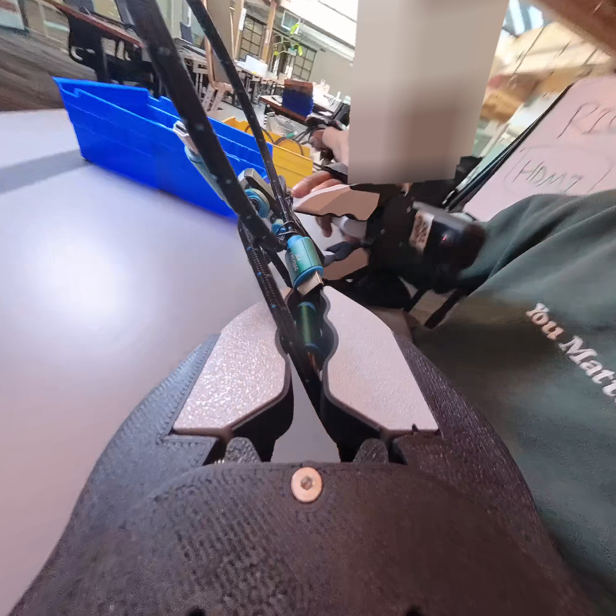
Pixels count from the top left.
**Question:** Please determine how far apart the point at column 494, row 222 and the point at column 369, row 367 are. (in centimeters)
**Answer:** Roughly 43.6 centimeters in a straight line.

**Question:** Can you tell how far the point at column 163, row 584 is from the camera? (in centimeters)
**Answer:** I'd say 3.8 centimeters.

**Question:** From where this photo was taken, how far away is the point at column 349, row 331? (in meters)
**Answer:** Estimated at 0.096 meters.

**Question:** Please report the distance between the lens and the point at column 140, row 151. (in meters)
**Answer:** 0.417 meters.

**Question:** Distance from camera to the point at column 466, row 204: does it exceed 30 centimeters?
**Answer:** Yes.

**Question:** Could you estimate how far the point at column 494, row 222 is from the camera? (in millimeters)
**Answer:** 393 millimeters or so.

